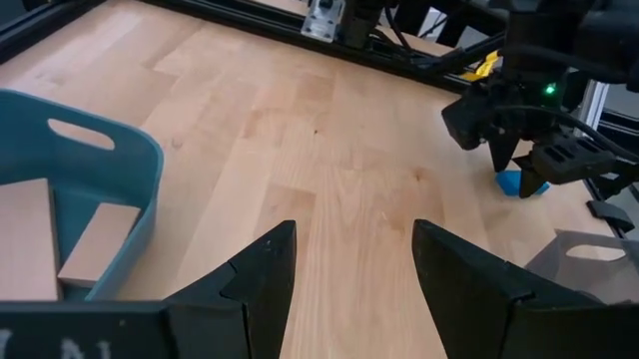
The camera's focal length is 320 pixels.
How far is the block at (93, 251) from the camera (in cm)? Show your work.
Physical span ≈ 6.3 cm
Endpoints: (74, 285), (122, 205)
Span in the image = sqrt((122 - 74)^2 + (285 - 205)^2) = 93 px
Depth = focal length * physical span / span in the image = 320 * 6.3 / 93 = 21.7 cm
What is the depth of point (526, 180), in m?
0.357
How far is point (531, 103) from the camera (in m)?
0.306
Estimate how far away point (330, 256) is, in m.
0.282
